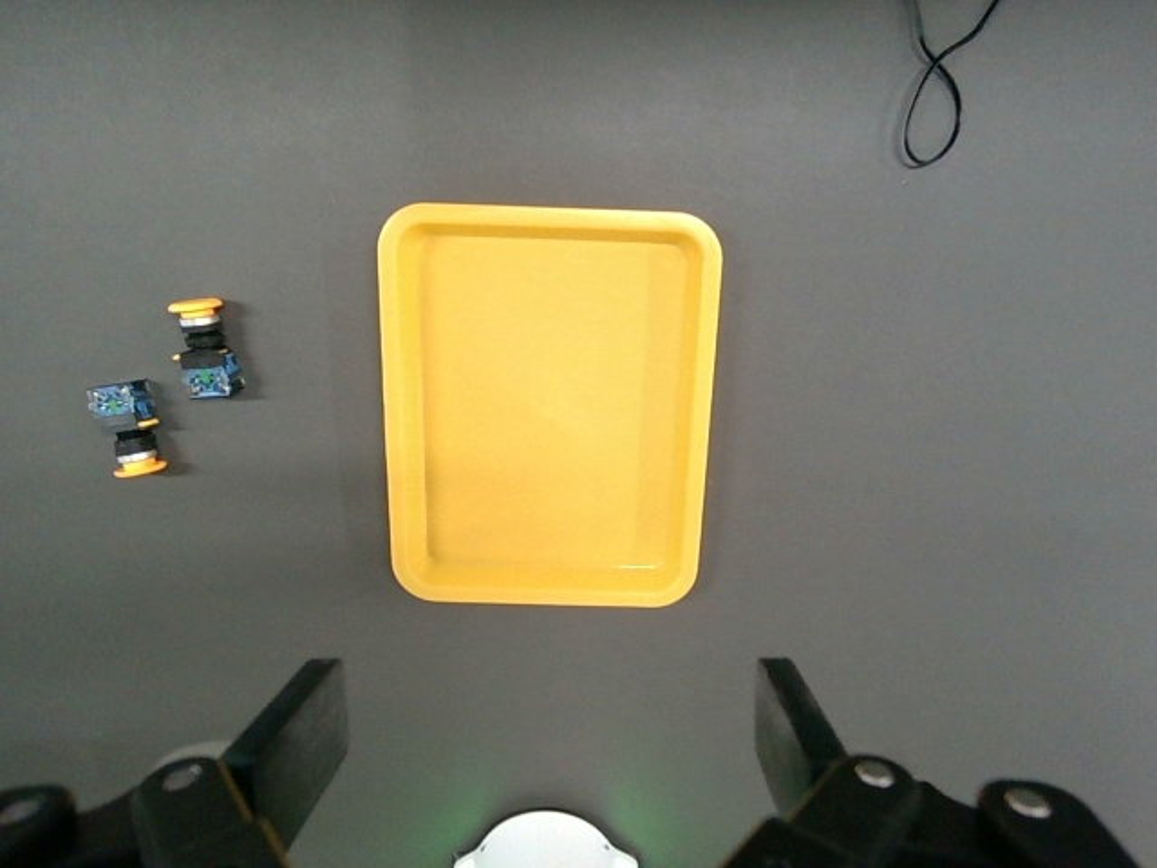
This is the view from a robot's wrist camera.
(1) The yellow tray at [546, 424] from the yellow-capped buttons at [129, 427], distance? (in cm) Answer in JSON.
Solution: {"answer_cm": 35.5}
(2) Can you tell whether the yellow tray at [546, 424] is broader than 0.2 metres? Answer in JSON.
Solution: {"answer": true}
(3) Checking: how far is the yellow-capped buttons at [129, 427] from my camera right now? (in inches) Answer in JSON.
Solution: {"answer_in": 23.2}
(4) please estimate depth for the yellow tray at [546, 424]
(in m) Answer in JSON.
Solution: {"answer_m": 0.605}
